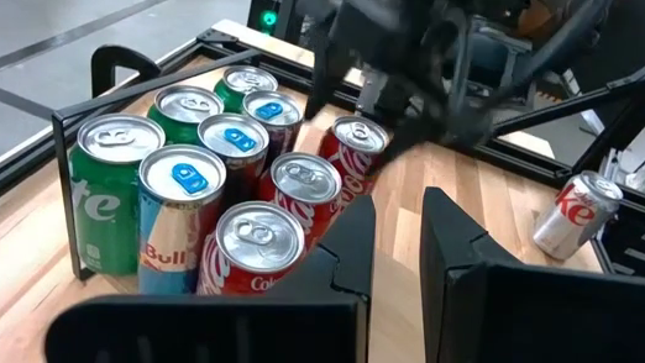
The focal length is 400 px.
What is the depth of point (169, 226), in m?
0.248
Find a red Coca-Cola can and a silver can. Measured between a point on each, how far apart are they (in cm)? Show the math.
Red Coca-Cola can: at (253, 247), depth: about 23.6 cm
Silver can: at (588, 198), depth: about 51.2 cm
Difference across the image: about 37.3 cm
Depth difference = 51.2 - 23.6 = 27.6 cm
Straight-line distance = sqrt(difference across the image^2 + depth difference^2) = sqrt(37.3^2 + 27.6^2) = 46.4 cm
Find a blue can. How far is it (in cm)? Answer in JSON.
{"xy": [182, 171], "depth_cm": 25.5}
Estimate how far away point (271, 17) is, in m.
2.186
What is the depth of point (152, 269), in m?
0.272
